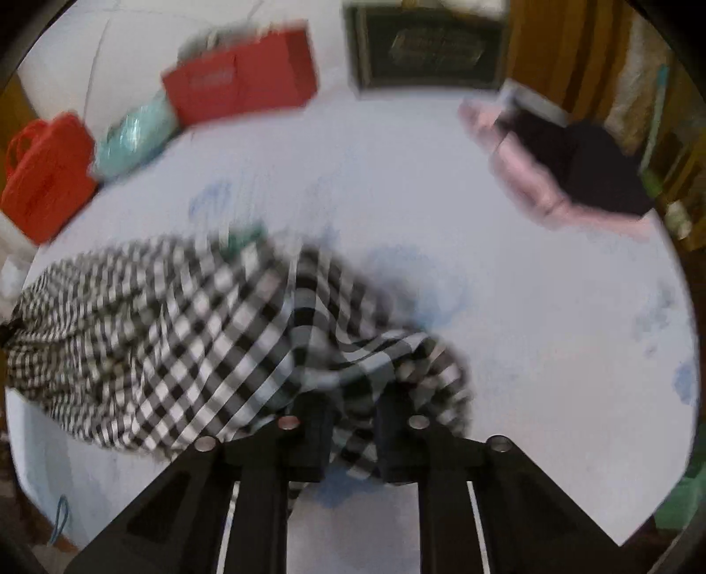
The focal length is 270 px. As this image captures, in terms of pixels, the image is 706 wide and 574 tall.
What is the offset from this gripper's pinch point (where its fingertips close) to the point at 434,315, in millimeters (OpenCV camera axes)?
(58, -23, 56)

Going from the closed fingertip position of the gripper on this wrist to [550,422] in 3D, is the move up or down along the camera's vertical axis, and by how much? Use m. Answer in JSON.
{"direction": "down", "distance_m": 0.053}

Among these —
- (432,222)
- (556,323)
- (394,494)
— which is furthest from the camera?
(432,222)

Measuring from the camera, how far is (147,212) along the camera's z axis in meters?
0.29

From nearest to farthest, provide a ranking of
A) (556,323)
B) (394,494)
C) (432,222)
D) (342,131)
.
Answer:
1. (394,494)
2. (556,323)
3. (432,222)
4. (342,131)

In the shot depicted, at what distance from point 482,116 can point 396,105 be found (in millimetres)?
132

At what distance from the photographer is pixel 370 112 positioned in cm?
32.3

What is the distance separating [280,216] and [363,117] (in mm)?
207

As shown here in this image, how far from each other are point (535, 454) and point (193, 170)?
19.62 inches

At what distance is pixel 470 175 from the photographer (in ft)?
0.81

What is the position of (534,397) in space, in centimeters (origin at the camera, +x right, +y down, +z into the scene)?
(12.9, 7.1, 14.9)

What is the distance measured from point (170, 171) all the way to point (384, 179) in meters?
0.35

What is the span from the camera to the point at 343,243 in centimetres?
22.0

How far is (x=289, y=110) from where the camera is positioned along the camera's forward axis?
14.07 inches

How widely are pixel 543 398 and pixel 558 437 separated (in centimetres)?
3.5

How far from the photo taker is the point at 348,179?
0.841ft

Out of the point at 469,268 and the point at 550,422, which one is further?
the point at 469,268

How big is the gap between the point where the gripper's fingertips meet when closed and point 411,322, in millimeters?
71

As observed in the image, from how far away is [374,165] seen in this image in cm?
26.3

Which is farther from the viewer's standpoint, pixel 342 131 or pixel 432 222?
pixel 342 131

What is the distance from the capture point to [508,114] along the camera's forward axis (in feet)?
0.78

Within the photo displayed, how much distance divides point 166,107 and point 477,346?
0.62 m

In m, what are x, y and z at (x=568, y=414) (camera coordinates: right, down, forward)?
(0.161, 0.088, 0.136)

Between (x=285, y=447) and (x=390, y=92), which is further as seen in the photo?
(x=390, y=92)

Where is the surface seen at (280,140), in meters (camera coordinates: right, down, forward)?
(-0.095, -0.208, 0.310)

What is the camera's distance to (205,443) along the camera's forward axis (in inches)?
2.56

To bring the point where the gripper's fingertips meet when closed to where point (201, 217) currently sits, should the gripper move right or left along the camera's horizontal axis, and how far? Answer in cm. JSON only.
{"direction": "left", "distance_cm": 16.9}
